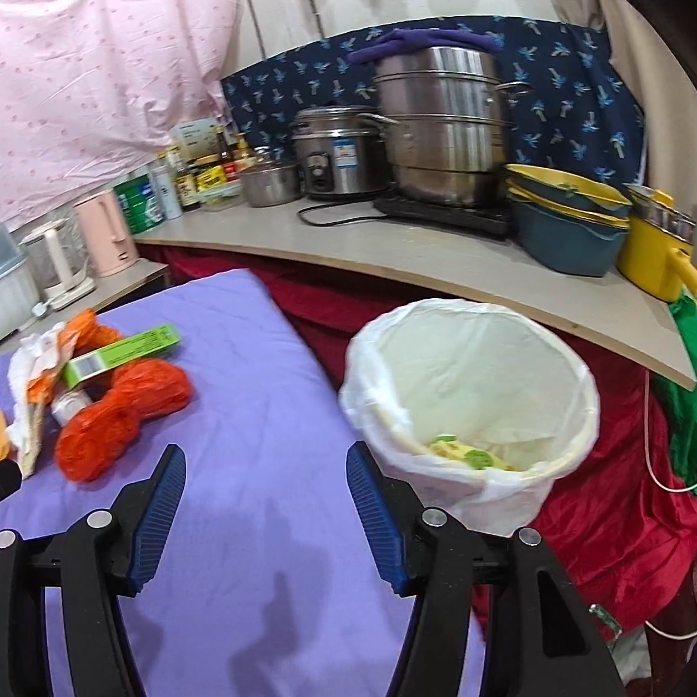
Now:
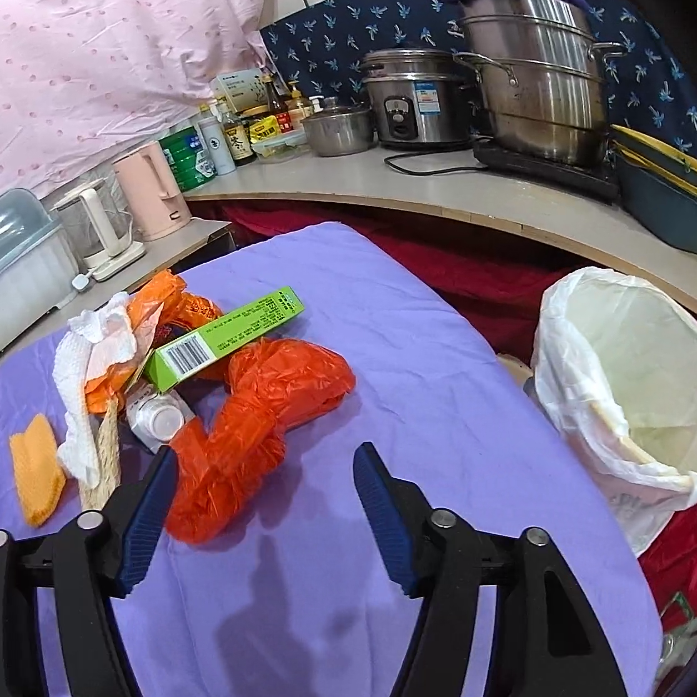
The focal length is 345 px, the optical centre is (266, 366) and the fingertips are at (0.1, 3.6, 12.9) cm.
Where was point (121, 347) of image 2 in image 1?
[50, 359]
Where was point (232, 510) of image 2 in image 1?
[98, 460]
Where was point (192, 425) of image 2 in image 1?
[83, 408]
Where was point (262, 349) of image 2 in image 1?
[133, 363]
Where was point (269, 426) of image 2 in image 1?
[121, 408]
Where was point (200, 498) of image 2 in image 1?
[79, 450]
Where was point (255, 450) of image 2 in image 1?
[113, 424]
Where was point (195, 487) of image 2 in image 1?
[75, 443]
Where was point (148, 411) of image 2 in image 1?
[63, 402]
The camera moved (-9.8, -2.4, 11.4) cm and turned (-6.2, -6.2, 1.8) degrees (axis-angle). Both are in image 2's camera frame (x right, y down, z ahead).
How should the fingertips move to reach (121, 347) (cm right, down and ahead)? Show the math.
Match in image 1: (50, 359)
Lens distortion: too large to triangulate
Depth ~ 23.4 cm
Right of the camera ~ -10.5 cm
Down from the camera ~ -1.3 cm
From the fingertips = (right, down, depth) - fingertips = (-10.5, -1.3, 23.4) - (0.1, 3.6, 12.9) = (-10.6, -4.9, 10.5) cm
Between the fingers? no
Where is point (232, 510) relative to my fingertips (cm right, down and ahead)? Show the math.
Match in image 1: (98, 460)
Lens distortion: too large to triangulate
Depth ~ 18.4 cm
Right of the camera ~ -2.0 cm
Down from the camera ~ 8.2 cm
From the fingertips = (right, down, depth) - fingertips = (-2.0, 8.2, 18.4) - (0.1, 3.6, 12.9) = (-2.1, 4.6, 5.5) cm
Between the fingers? no
